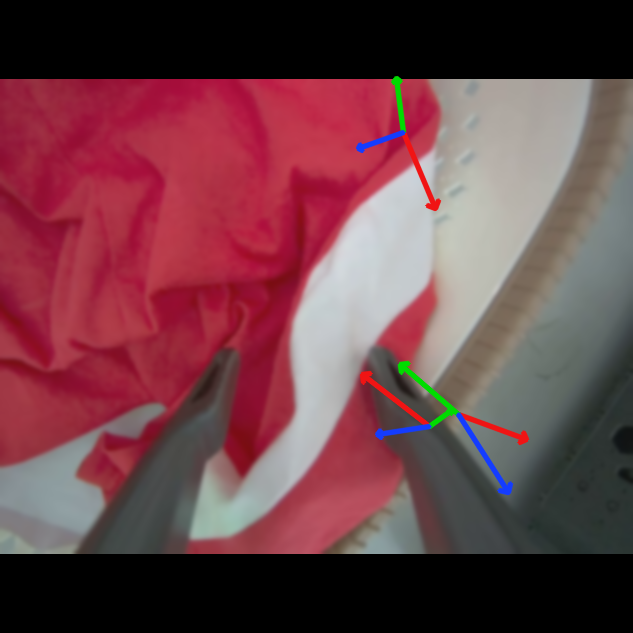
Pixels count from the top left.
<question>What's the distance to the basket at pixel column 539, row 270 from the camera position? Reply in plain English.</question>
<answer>Estimated at 9.9 centimeters.</answer>
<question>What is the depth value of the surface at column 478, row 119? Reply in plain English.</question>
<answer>It's about 12.3 centimeters away.</answer>
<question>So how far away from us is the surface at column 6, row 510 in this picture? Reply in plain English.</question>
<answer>Roughly 12.6 centimeters from the viewpoint.</answer>
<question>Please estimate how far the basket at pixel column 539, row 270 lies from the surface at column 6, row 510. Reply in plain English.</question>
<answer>Estimated: 23.1 centimeters.</answer>
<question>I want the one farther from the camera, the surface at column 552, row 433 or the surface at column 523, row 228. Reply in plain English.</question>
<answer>The surface at column 552, row 433, I'd say.</answer>
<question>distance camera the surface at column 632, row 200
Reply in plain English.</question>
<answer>29.8 centimeters.</answer>
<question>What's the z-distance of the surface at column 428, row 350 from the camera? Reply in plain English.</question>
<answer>About 11.2 centimeters from the camera.</answer>
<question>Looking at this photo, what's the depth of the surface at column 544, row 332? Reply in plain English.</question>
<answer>The camera is 30.1 centimeters from the surface at column 544, row 332.</answer>
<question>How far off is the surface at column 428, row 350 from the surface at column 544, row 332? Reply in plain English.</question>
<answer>That's roughly 25.3 centimeters.</answer>
